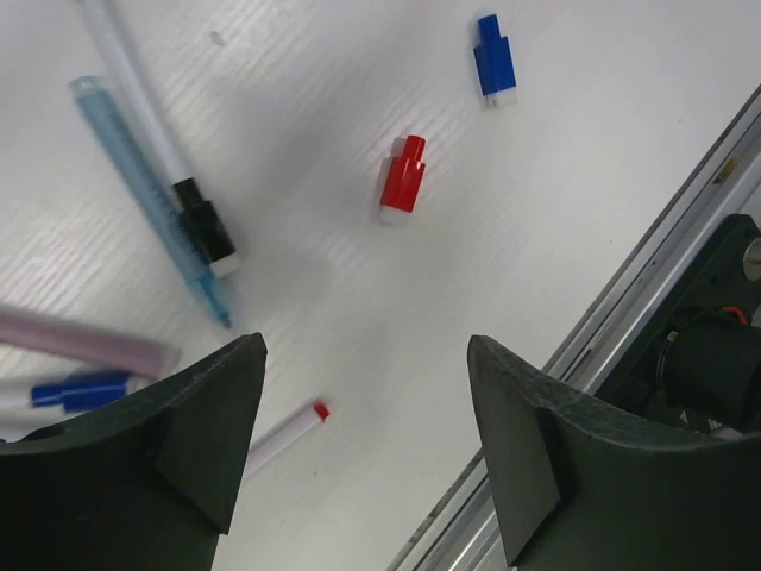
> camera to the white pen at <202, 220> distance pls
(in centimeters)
Estimated at 18.2 centimeters.
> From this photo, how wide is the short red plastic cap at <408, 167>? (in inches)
It measures about 0.6 inches.
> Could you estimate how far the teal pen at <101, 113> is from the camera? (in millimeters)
Looks like 164 millimeters.
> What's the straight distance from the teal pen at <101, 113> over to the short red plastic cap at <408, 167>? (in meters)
approx 0.120 meters
